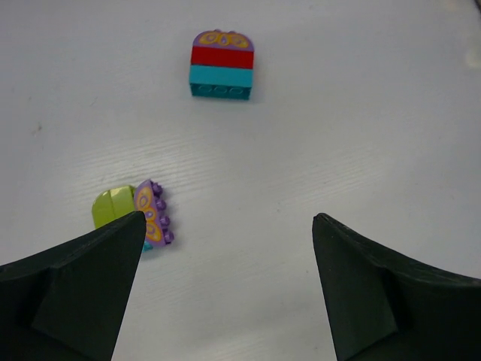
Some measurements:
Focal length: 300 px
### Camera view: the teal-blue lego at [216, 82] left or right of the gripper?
Going by the photo, left.

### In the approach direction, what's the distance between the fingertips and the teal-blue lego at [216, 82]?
Something like 0.180 m.

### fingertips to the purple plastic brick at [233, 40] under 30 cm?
yes

